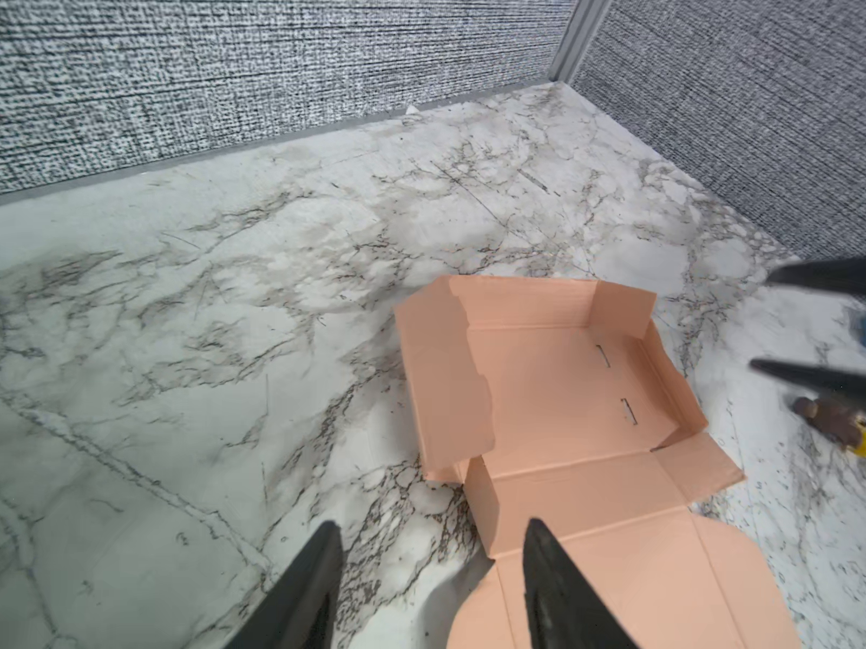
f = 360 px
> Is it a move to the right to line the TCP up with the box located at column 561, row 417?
yes
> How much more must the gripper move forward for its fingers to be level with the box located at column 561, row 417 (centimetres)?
Estimated 13.4 centimetres.
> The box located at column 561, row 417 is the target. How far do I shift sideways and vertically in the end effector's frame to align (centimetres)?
Go 9.2 centimetres right and 7.3 centimetres down.
